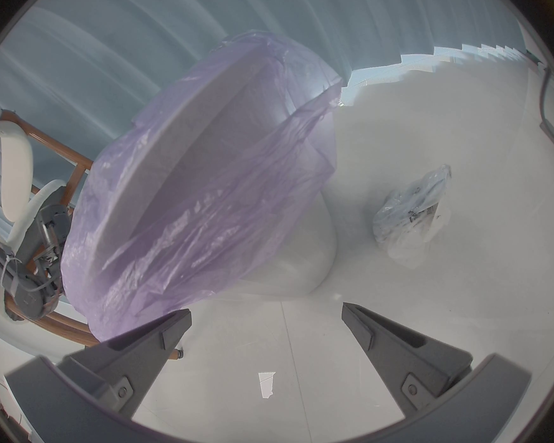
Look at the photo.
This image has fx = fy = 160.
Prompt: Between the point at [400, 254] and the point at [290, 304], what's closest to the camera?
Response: Closer: the point at [400, 254]

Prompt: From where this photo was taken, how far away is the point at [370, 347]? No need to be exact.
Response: Estimated at 6 centimetres.

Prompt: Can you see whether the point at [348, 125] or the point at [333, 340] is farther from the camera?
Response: The more distant is the point at [348, 125].

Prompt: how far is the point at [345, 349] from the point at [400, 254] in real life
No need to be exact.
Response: 14 centimetres

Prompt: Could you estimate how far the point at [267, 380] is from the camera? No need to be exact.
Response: Estimated at 18 centimetres.

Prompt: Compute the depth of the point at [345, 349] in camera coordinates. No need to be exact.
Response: Close to 16 centimetres.

